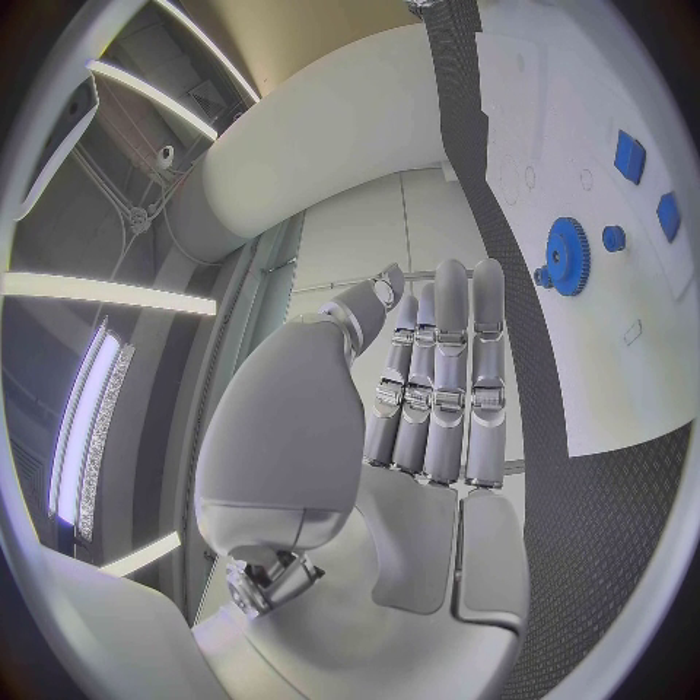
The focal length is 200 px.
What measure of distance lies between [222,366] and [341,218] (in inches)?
56.94

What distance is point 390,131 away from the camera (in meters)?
0.942

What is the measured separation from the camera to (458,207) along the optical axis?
1.223 meters

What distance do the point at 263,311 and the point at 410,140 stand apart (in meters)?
1.619

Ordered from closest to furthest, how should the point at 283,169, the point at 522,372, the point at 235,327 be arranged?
the point at 522,372
the point at 283,169
the point at 235,327

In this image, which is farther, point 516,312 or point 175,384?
point 175,384

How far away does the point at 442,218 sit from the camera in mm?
1259

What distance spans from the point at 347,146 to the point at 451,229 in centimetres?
84.4

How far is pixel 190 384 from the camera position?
1.264 m

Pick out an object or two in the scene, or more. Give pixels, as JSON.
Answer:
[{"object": "gear", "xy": [566, 255]}]

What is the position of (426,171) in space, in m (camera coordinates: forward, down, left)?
(1.467, -1.339, -0.678)

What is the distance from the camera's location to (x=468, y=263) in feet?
3.597

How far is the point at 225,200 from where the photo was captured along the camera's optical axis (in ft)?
4.093

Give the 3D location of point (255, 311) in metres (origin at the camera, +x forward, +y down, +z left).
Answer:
(1.743, -0.316, 0.923)

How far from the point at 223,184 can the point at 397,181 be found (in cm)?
147.4

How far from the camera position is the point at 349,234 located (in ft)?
4.860

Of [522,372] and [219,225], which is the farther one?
[219,225]

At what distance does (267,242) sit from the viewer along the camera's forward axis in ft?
6.326
